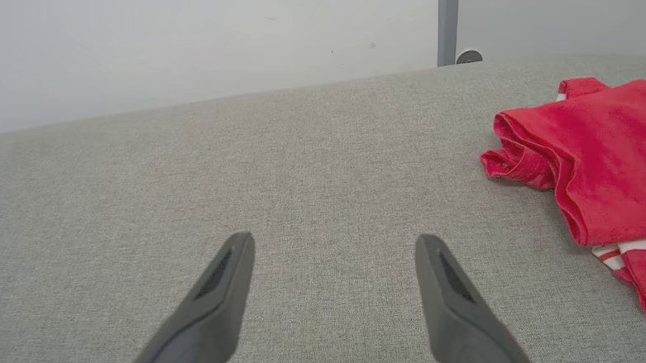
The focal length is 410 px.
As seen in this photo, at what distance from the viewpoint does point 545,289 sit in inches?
9.36

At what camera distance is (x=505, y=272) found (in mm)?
249

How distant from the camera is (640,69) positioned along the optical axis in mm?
411

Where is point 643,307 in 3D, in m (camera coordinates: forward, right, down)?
(0.222, 0.178, 0.070)

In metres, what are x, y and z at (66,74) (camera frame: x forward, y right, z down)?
(0.678, -0.431, -0.179)

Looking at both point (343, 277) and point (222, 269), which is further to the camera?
point (343, 277)

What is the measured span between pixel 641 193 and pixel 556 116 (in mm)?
77

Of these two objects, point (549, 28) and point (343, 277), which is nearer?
point (343, 277)

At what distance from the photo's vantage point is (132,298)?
274mm

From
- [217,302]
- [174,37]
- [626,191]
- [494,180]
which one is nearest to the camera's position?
[217,302]

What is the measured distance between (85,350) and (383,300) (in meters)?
0.19

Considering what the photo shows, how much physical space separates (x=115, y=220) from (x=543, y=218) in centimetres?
32.2

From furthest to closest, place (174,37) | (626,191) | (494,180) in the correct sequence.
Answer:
(174,37)
(494,180)
(626,191)

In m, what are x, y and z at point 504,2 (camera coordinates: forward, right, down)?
(0.671, 0.304, -0.302)

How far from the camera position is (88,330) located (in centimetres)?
26.4

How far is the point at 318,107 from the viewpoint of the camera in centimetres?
42.5

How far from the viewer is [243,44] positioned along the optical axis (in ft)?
2.12

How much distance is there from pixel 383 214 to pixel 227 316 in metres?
0.22

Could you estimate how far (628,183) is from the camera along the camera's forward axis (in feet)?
0.80

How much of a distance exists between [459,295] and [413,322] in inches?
6.15

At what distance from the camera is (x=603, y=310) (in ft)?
0.74

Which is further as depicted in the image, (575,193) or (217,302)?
(575,193)

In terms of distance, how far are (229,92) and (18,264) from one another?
44.9cm
